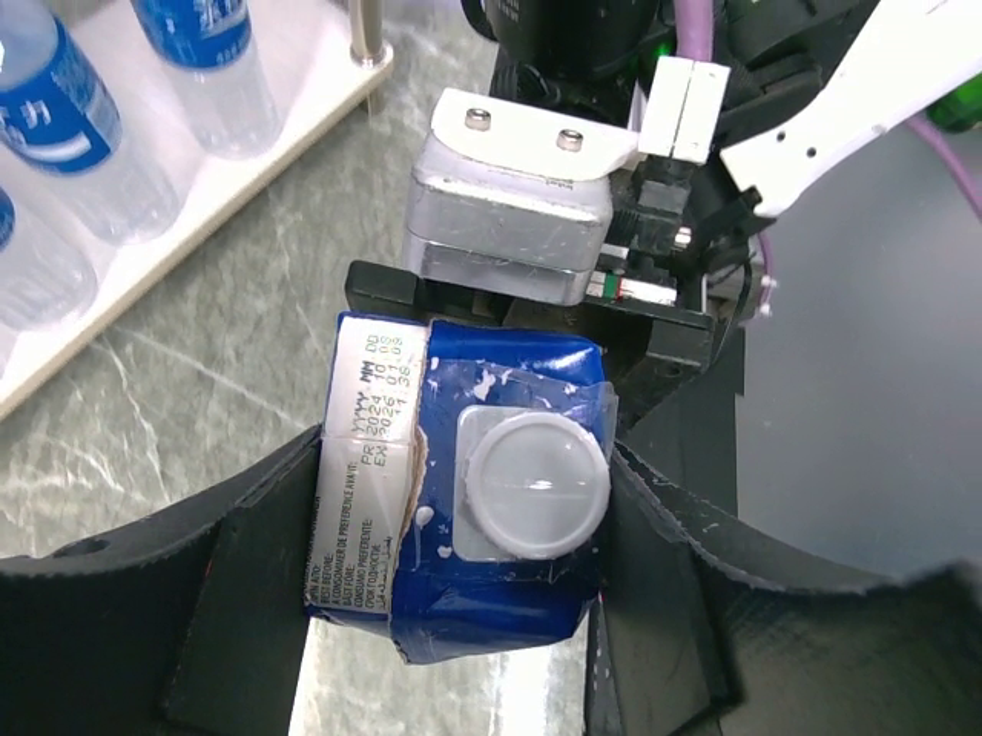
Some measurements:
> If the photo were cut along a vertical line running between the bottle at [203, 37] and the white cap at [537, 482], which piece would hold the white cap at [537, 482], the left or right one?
Right
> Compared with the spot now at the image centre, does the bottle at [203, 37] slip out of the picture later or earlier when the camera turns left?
Later
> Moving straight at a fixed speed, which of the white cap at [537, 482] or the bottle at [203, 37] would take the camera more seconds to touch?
The bottle
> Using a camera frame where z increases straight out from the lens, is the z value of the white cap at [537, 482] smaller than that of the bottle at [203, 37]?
Yes
